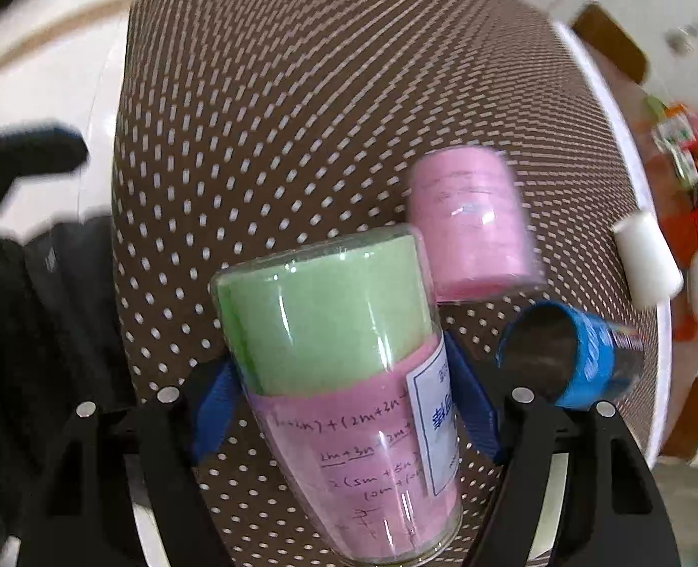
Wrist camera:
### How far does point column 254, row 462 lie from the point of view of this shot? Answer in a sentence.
Point column 254, row 462 sits about 129 millimeters away.

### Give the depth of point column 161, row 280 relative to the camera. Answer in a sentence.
Its depth is about 125 millimeters.

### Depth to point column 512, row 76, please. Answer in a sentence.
I'd estimate 211 millimeters.

